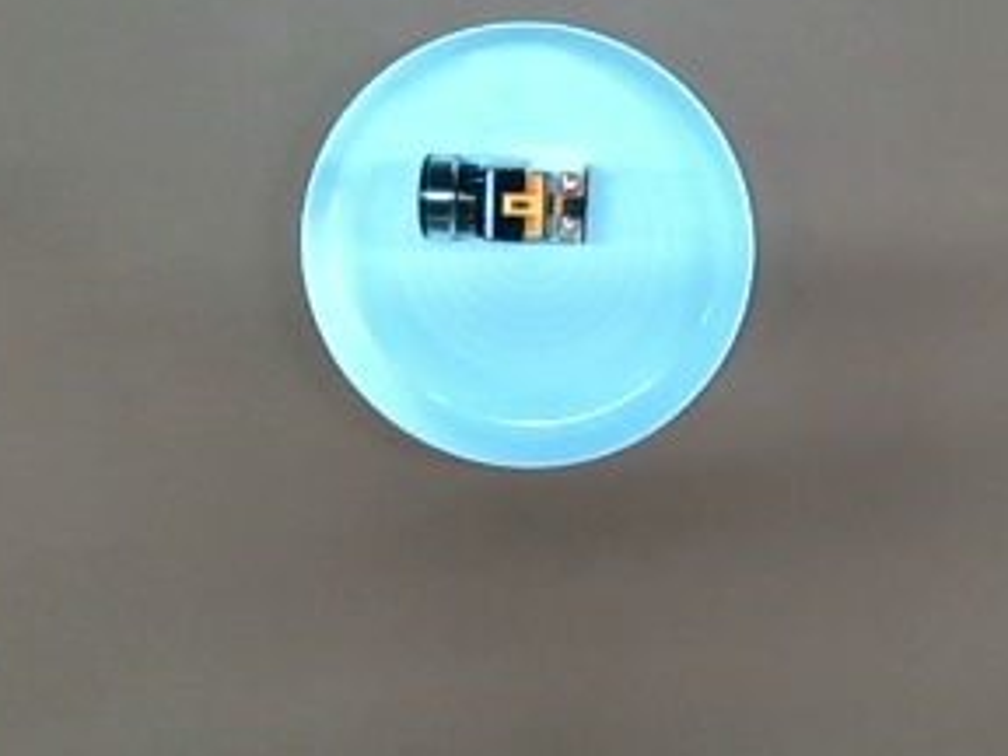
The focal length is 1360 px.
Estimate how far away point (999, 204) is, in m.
0.576
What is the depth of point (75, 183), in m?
0.564
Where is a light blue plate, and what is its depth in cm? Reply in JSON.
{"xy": [533, 355], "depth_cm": 58.2}
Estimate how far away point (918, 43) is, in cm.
56.0
